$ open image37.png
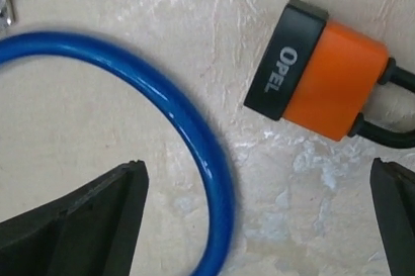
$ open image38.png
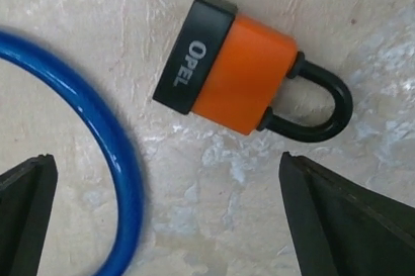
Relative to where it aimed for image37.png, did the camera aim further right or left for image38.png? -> right
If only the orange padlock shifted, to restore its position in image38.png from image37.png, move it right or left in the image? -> left
